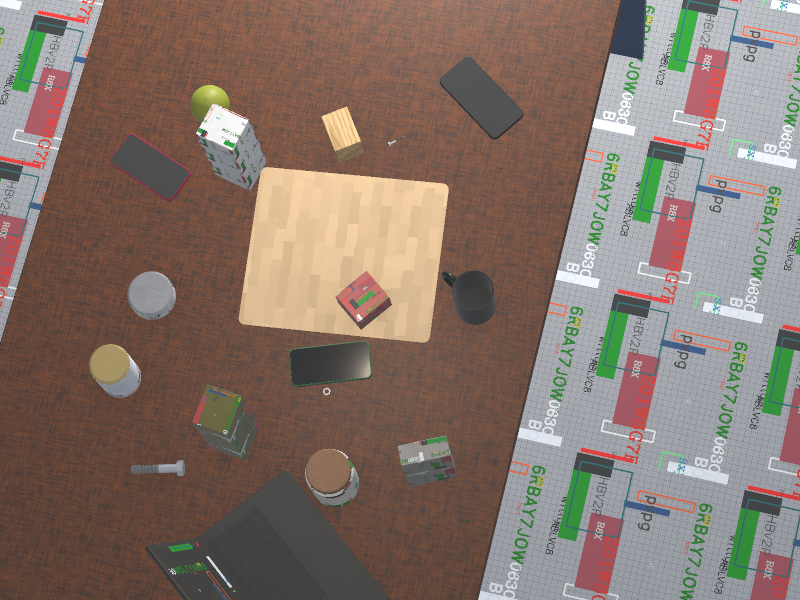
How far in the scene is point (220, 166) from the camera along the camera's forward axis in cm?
417.3

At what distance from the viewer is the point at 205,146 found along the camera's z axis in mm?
4088

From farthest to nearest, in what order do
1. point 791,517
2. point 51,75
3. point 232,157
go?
point 51,75 > point 791,517 > point 232,157

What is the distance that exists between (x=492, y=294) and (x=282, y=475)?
1.626 ft

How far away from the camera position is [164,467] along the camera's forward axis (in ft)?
13.400

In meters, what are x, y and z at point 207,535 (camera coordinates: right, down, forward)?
(-0.343, 0.419, 4.052)

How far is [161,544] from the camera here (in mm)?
3924

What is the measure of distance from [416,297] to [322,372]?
0.220 metres

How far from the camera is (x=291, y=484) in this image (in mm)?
4064

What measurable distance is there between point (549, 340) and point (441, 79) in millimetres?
843

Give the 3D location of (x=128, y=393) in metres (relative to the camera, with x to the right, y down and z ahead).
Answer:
(-0.493, 0.170, 4.131)

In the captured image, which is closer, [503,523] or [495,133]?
[495,133]

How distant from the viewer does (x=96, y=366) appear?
405.3 cm

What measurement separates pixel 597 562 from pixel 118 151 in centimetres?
134.0

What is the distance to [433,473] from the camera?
3.991 meters

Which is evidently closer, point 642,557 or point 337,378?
point 337,378

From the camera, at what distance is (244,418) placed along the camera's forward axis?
3.979m
